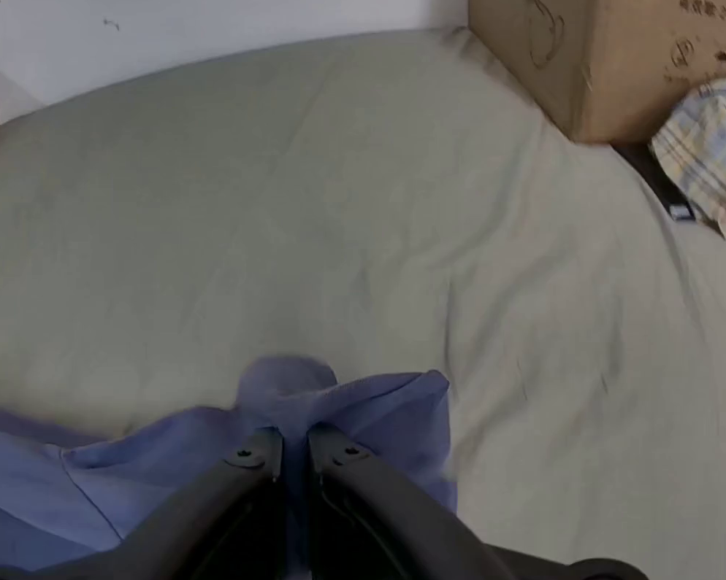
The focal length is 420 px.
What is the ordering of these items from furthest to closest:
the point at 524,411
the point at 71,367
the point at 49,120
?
the point at 49,120, the point at 71,367, the point at 524,411

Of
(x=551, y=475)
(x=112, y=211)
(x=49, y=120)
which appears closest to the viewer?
(x=551, y=475)

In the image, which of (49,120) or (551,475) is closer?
(551,475)

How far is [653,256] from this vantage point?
349 mm

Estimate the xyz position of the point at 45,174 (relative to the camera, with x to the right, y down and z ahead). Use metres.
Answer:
(-0.570, -0.203, 0.579)

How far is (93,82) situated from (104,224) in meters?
0.818

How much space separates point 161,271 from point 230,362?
5.75 inches

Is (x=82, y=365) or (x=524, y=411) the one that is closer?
(x=524, y=411)

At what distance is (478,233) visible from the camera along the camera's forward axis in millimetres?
386

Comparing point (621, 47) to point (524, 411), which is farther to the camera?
point (621, 47)

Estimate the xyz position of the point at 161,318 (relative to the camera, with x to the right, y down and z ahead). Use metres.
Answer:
(-0.181, 0.029, 0.346)

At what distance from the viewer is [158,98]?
28.62 inches

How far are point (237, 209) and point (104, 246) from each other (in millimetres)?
171

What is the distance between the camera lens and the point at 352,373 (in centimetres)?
30.2

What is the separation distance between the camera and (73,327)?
34.4 cm

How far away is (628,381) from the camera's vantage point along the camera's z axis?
275 millimetres

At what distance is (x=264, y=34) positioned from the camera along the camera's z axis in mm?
882

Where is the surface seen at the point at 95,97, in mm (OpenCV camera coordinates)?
(-687, -497, 842)

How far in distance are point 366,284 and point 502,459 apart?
0.591ft

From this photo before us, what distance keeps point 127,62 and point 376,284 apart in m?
1.034

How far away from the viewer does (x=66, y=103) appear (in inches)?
34.15

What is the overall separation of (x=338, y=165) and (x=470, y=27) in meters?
0.683

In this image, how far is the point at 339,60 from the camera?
0.745 metres
